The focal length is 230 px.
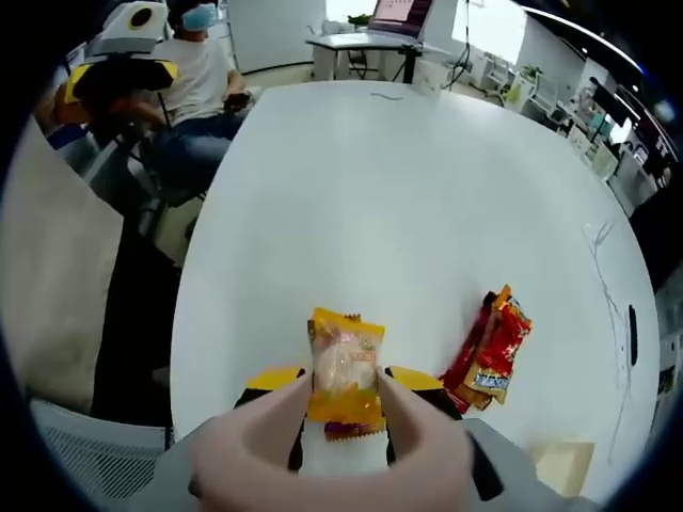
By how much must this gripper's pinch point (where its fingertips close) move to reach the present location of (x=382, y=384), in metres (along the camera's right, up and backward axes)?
(0.005, 0.001, 0.038)

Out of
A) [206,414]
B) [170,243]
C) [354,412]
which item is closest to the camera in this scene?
[354,412]

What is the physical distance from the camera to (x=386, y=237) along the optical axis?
0.198 metres

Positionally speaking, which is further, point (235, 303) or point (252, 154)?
point (252, 154)

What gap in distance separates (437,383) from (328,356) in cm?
5.8

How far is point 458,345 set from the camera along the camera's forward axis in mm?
153

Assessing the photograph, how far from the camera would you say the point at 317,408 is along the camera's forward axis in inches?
3.80

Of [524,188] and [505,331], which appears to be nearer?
[505,331]

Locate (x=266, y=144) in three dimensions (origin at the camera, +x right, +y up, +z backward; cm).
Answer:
(-11.0, 16.6, -27.0)

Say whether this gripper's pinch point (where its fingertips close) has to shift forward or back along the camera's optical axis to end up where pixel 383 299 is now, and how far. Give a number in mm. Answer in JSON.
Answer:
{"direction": "forward", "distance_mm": 44}

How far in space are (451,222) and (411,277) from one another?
81mm

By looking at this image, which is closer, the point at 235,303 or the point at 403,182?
the point at 235,303

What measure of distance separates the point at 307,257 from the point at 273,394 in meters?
0.129

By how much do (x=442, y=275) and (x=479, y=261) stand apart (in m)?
0.046

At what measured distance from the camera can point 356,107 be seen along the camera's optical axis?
328 mm

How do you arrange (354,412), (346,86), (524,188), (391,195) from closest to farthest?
1. (354,412)
2. (391,195)
3. (524,188)
4. (346,86)

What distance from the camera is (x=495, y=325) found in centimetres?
12.7

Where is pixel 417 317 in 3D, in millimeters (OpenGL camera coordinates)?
(56, -41, -164)

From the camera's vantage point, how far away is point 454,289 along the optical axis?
0.175 metres

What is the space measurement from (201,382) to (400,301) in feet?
0.576

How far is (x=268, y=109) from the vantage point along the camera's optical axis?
13.17 inches

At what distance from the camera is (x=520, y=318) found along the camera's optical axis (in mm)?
117

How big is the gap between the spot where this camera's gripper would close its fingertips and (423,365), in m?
0.053

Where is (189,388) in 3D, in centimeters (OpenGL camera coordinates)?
(-12.8, -10.3, -13.2)

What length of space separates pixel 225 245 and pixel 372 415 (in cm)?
18.6

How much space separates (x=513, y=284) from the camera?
0.578ft

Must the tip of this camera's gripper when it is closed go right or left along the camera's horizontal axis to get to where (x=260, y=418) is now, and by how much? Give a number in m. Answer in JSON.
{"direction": "left", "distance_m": 0.037}
